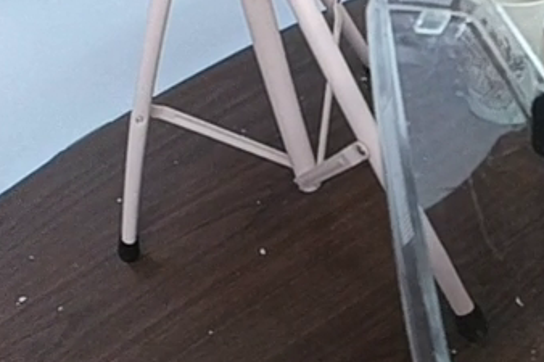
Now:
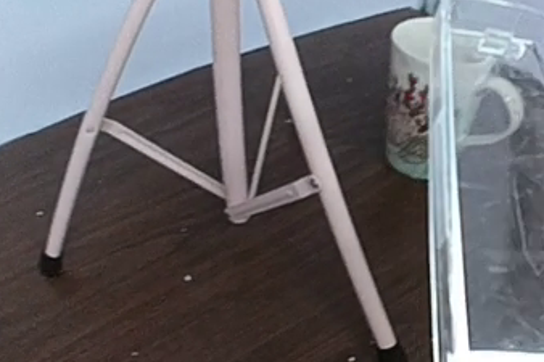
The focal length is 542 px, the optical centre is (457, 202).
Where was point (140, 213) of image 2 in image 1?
[216, 189]
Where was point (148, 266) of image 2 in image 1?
[224, 242]
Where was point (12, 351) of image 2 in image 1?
[96, 337]
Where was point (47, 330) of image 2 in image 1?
[128, 315]
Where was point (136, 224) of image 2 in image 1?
[211, 201]
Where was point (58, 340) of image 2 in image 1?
[139, 323]
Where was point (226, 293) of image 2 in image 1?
[301, 264]
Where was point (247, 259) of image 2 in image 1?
[322, 227]
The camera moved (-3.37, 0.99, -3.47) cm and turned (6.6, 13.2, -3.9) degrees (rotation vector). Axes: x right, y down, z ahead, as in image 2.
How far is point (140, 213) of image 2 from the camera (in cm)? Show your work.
Match in image 1: (216, 189)
Lens distortion: too large to triangulate
Depth ≈ 43.3 cm
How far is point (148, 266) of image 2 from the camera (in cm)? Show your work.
Match in image 1: (224, 242)
Lens distortion: too large to triangulate
Depth ≈ 39.7 cm
